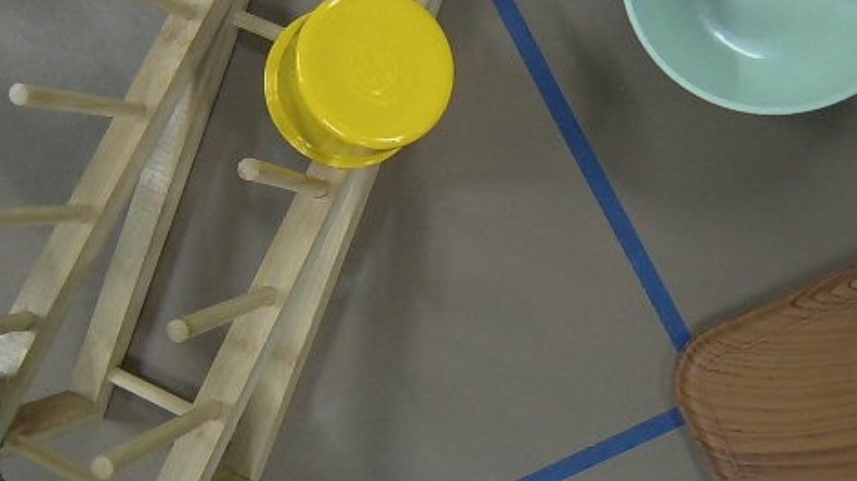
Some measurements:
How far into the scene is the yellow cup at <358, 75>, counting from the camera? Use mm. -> 348 mm
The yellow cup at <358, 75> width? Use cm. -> 6.7 cm
